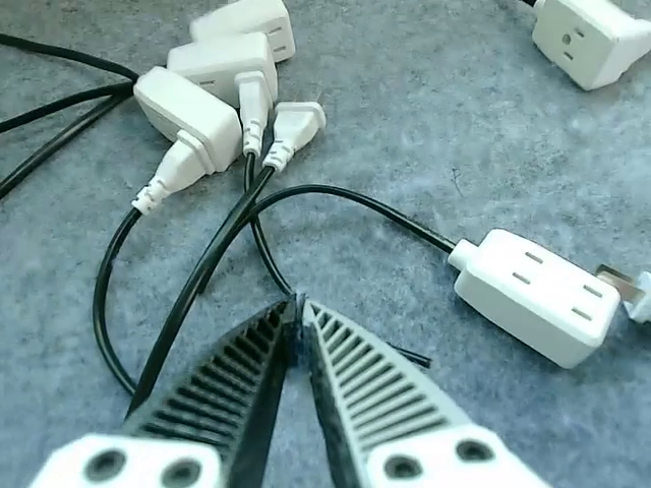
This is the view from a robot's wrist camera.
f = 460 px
From the lens, the point at (369, 252) is about 19 centimetres away.
The segment joining the point at (354, 294) and the point at (612, 104) has a length of 16 centimetres.
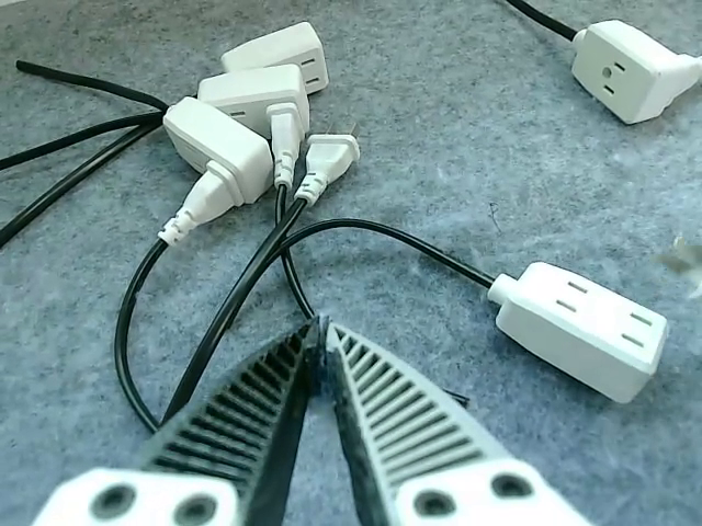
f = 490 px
From the lens, the point at (212, 482) is about 8 centimetres away.
The segment joining the point at (582, 503) and the point at (659, 31) has a length of 26 centimetres.
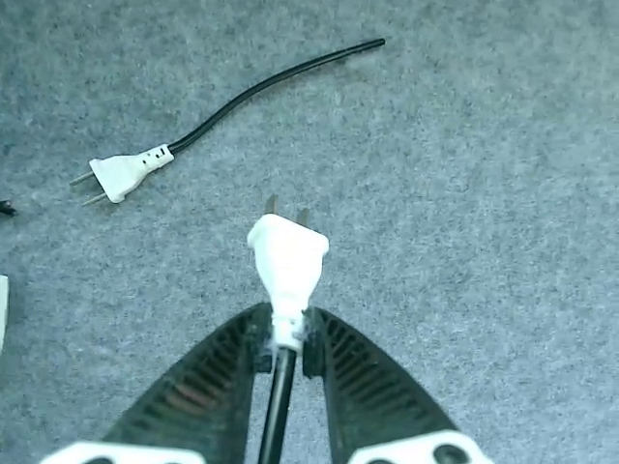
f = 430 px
From the lens, the point at (525, 309) is about 27 centimetres away.
The segment joining the point at (525, 309) and the point at (103, 254) has a length of 24 centimetres.
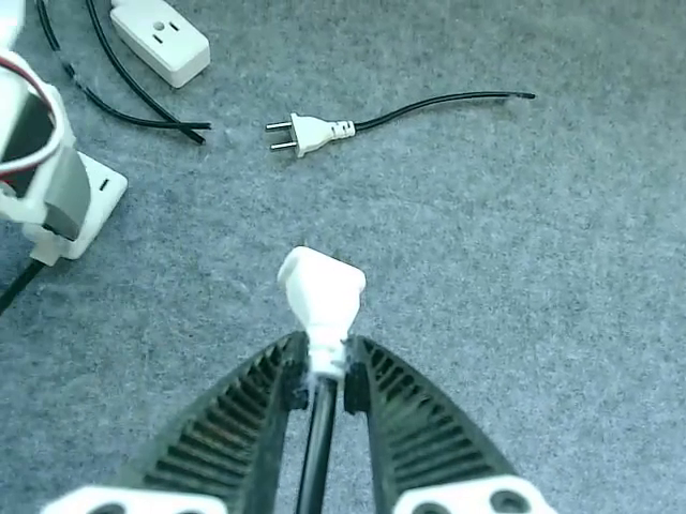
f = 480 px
From the lens, the point at (626, 31) is about 35 centimetres away.
The segment joining the point at (549, 492) and the point at (626, 31) has a length of 32 centimetres.
